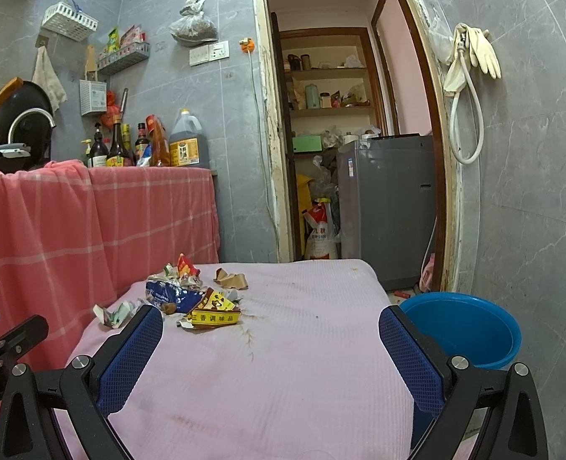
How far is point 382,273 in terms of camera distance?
1.325 meters

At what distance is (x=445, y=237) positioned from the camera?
0.931 m

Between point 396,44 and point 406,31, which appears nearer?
point 406,31

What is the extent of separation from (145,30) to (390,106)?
182.2 cm

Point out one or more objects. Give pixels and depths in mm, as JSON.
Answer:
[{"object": "blue wrapper", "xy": [170, 294], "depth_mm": 355}, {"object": "pink-covered bench", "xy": [312, 371], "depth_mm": 217}, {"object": "blue basin", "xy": [463, 330], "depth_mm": 443}, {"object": "yellow seasoning packet", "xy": [214, 313], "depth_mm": 289}]

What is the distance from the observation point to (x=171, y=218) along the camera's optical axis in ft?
1.957

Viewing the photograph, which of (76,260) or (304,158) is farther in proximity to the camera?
(304,158)

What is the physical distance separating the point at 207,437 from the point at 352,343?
174 millimetres

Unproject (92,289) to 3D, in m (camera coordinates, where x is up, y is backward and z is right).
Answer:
(-0.098, -0.332, -0.313)

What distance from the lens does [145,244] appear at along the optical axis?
0.500m

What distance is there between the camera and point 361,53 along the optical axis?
1.862 m

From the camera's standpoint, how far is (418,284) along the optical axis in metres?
1.308

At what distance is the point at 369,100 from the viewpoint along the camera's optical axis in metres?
1.990

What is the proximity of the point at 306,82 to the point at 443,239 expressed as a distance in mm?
1796

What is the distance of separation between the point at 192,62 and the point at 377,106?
1621 mm

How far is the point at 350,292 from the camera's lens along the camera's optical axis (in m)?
0.370

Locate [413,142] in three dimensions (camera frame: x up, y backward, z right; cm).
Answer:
(45.7, -118.2, 69.6)

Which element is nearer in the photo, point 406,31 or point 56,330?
point 56,330
